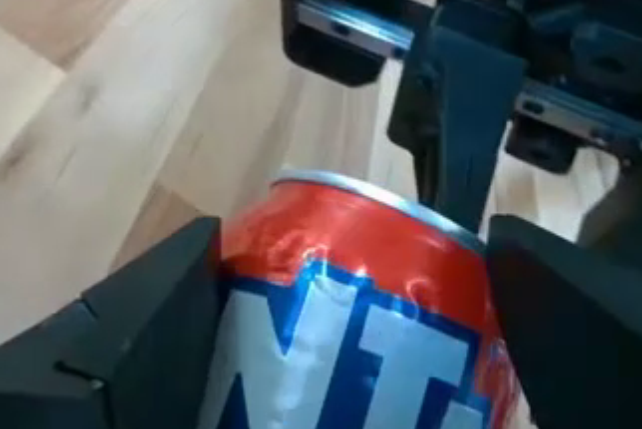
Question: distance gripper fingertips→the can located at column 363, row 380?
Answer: 2.4 centimetres

